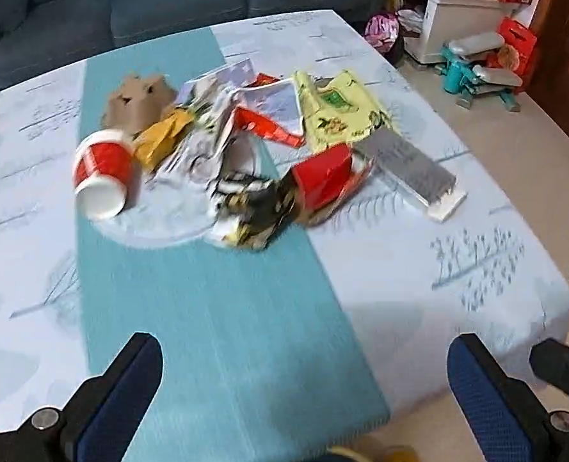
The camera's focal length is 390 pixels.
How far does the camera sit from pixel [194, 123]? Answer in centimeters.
around 42.9 cm

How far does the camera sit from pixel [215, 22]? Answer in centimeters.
around 145.6 cm

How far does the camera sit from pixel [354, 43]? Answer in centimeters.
around 59.4 cm

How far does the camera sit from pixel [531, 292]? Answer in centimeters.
around 33.6 cm

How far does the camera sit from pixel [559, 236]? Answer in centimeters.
around 118.9 cm

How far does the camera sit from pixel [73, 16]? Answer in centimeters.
around 133.5 cm

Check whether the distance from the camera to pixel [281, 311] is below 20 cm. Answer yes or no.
no

